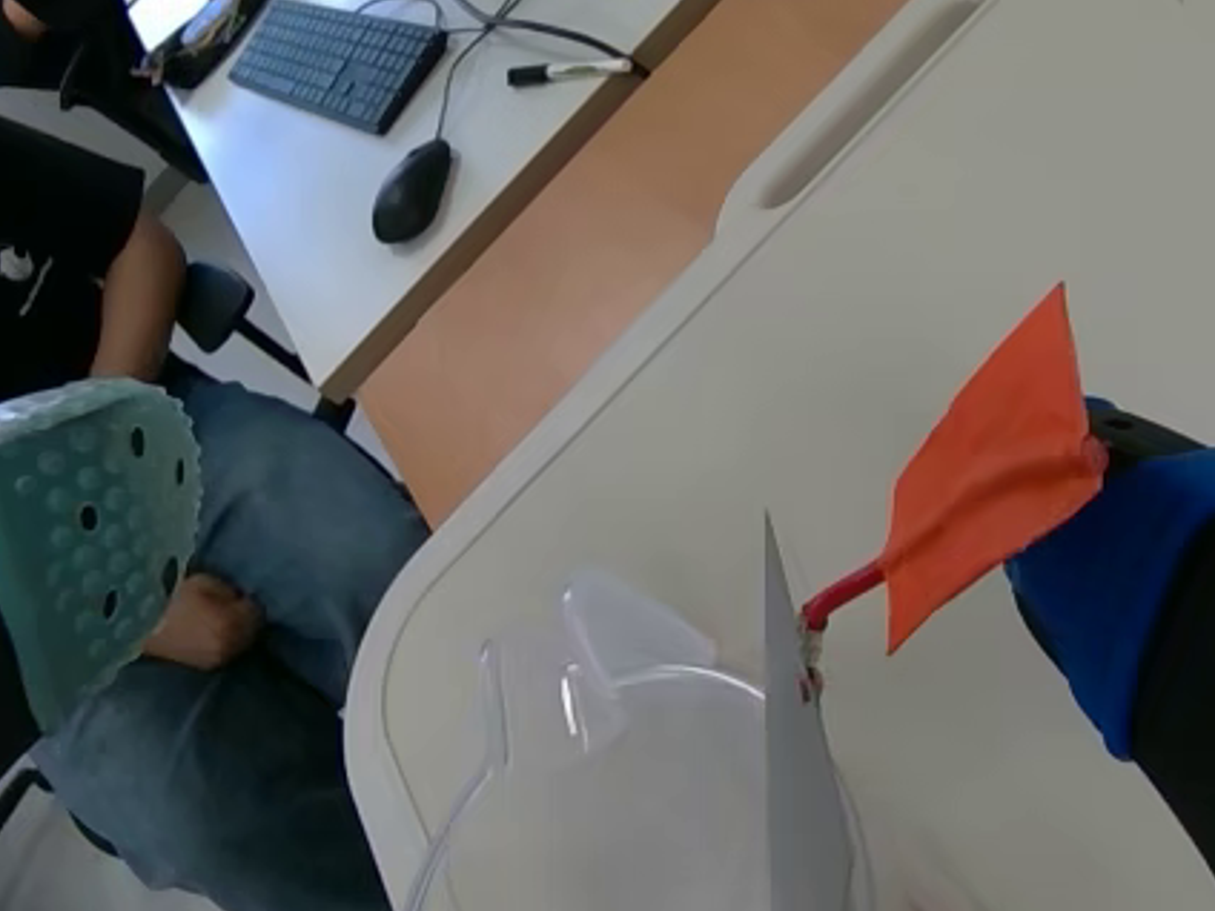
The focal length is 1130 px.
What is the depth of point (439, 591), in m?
0.362
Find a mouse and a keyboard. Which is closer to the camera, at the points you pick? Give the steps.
Mouse: pixel (408, 196), depth ≈ 89.3 cm
Keyboard: pixel (351, 67), depth ≈ 109.7 cm
Comparison: 89.3 < 109.7
Answer: mouse
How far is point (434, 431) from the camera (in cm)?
77.6
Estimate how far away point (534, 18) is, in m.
0.961
